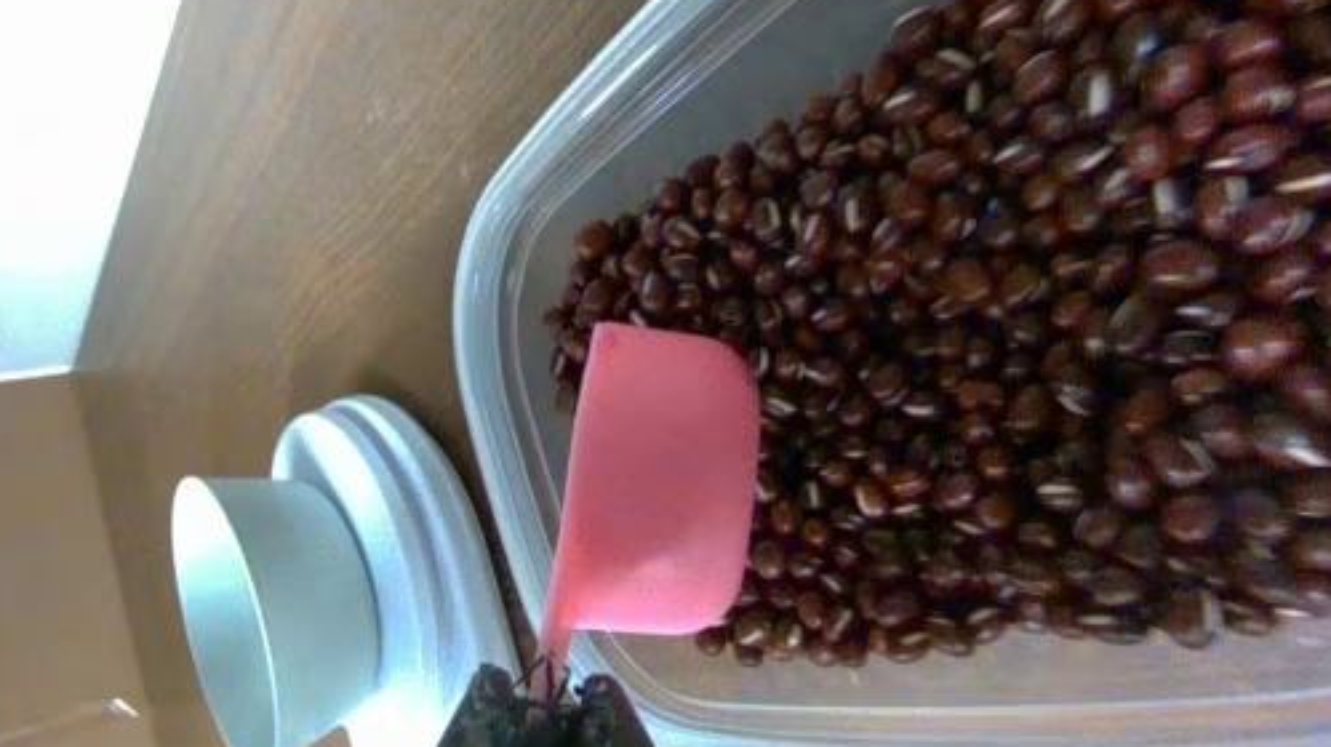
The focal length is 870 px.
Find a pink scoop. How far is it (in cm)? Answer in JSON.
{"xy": [652, 556], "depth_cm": 10.7}
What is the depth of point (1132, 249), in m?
0.113
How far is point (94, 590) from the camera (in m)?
1.037
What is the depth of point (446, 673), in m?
0.321
